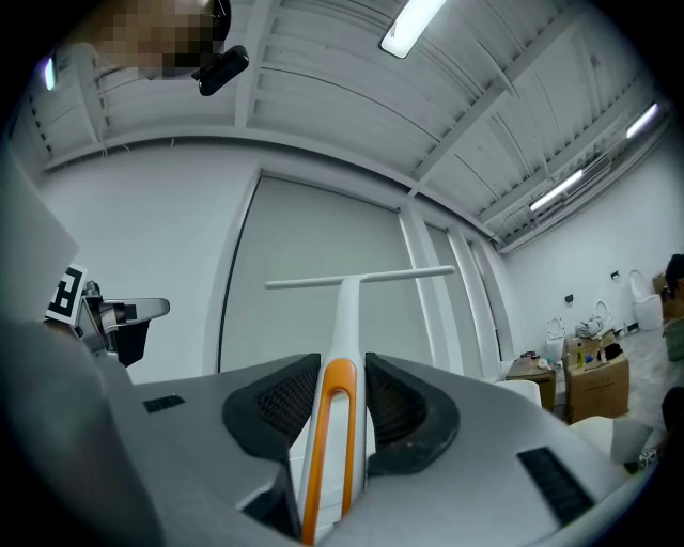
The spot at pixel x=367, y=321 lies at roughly 1085 mm from the camera.
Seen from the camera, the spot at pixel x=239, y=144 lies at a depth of 1073 mm.
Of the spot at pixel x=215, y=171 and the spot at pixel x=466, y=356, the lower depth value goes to the spot at pixel x=215, y=171.
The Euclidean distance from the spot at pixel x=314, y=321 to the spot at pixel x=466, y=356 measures 1594 mm.
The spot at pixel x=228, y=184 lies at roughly 894 mm from the camera.
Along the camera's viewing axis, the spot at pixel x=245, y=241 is 945 mm out.
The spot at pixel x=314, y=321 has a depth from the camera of 940 mm.
